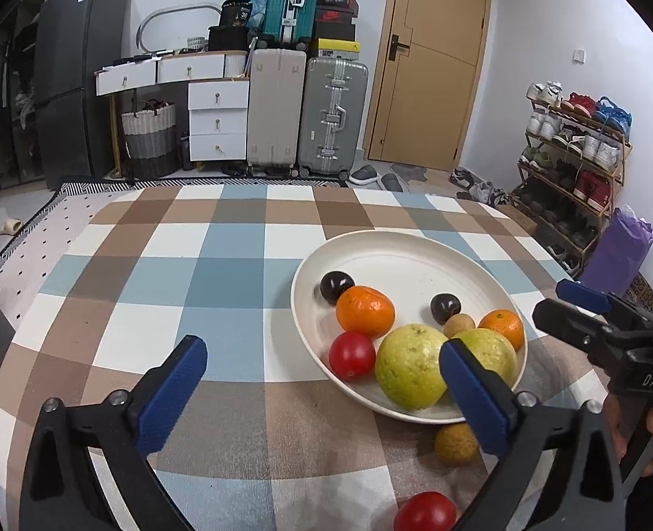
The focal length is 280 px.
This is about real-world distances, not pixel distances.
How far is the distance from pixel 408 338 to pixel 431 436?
0.072 metres

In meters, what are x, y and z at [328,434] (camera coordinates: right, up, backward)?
(0.002, -0.099, -0.143)

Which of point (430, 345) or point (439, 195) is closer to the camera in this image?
point (430, 345)

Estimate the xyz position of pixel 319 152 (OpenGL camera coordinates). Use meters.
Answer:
(-0.039, 0.639, -1.492)

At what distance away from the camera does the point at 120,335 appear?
16.5cm

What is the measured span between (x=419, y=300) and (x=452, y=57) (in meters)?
2.322

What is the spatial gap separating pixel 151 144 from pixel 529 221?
213.1cm

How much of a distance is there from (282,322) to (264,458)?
0.336 feet

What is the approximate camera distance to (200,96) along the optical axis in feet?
3.817

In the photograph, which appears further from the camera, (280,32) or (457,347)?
(280,32)

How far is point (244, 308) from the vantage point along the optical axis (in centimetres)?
21.1

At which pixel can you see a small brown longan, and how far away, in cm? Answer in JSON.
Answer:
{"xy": [460, 325], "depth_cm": 18.8}

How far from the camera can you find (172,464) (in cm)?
10.8

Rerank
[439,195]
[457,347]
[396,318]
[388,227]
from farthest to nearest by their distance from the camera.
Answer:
[439,195], [388,227], [396,318], [457,347]

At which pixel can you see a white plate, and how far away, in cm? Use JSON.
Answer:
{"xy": [403, 254], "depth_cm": 27.9}

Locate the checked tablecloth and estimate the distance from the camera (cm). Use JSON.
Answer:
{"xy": [194, 268], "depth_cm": 23.6}

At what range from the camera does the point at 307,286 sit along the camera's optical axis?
0.705ft

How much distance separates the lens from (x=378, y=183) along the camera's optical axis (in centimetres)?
162.5

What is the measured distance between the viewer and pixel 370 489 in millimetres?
116

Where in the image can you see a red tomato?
[424,518]

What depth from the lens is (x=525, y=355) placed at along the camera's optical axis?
164mm
